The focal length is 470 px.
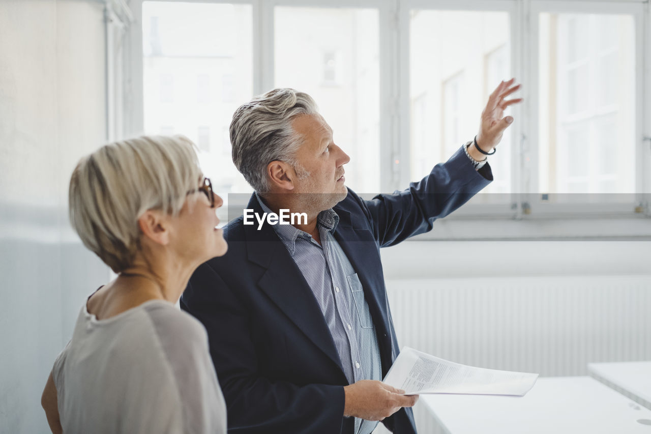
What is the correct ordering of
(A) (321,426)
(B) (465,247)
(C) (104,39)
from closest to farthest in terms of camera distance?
(A) (321,426)
(C) (104,39)
(B) (465,247)

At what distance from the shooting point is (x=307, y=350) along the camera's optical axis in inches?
44.6

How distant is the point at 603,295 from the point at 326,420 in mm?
2179

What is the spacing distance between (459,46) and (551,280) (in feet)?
5.06

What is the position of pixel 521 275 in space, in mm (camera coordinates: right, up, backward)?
(1132, -338, -2734)

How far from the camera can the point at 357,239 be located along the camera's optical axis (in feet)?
4.44

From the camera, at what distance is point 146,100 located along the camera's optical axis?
265 centimetres

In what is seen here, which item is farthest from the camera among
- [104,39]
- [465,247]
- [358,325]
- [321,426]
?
[465,247]

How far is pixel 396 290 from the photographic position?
2.48m

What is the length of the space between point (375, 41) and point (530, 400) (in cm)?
222

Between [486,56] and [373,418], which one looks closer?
[373,418]

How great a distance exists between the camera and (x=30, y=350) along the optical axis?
1.23 metres

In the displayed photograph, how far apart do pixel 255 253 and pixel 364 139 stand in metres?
1.94

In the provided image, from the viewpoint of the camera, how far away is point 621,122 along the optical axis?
3027 millimetres

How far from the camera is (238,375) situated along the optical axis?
1.08 meters

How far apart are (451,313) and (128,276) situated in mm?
2116

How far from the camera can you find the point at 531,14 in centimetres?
283

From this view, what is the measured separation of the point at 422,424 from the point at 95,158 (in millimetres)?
2287

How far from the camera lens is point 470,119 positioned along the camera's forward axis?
2.94 metres

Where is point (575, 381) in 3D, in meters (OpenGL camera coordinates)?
(0.90, -0.60, -1.71)

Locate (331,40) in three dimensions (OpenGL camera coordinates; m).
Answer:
(0.04, 1.05, -2.83)

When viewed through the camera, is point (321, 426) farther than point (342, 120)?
No

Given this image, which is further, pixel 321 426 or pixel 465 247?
pixel 465 247
